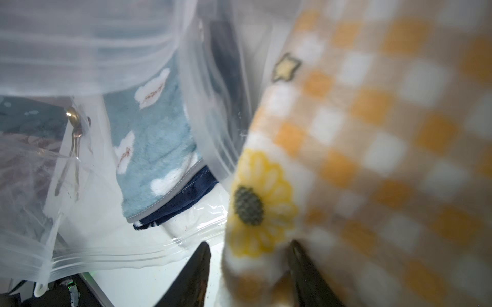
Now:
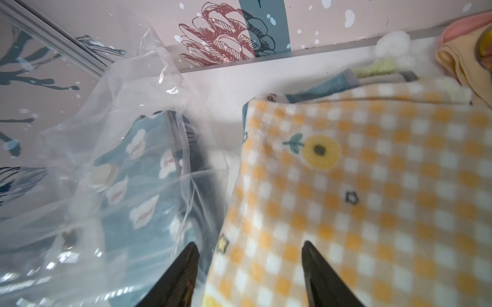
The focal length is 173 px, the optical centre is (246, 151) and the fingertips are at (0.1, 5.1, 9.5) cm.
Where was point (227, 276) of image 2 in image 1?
[295, 120]
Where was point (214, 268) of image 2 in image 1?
[268, 108]
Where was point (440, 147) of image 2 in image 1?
out of view
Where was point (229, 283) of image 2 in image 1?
[298, 131]
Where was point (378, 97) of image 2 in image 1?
out of view
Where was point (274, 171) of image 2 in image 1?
out of view
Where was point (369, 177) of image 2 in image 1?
out of view
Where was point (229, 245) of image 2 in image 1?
[301, 68]
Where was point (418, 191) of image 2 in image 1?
out of view
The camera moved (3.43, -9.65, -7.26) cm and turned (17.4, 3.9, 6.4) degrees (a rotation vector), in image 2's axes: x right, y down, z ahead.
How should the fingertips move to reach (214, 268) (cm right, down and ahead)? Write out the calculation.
In image 1: (268, 108)
Lens distortion: small, but non-square pixels can throw off triangulation
Depth by eye ≈ 16.1 cm
Right of the camera ≈ -3.0 cm
Down from the camera ≈ 10.2 cm
Offset = (right, down, depth) − fingertips = (-3.0, 10.2, 16.1) − (0.1, 5.1, 9.5) = (-3.1, 5.1, 6.6) cm
Between the fingers? no
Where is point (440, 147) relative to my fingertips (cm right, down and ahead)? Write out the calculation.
In image 1: out of view, so can't triangulate
Depth by eye ≈ 14.5 cm
Right of the camera = (x − centre x) × depth ÷ focal length = (440 − 246) × 14.5 ÷ 173 = 16.3 cm
Down from the camera = (y − centre y) × depth ÷ focal length = (147 − 151) × 14.5 ÷ 173 = -0.3 cm
Offset = (right, down, depth) − fingertips = (16.3, -0.3, 14.5) − (0.1, 5.1, 9.5) = (16.2, -5.4, 5.0) cm
Between the fingers? no
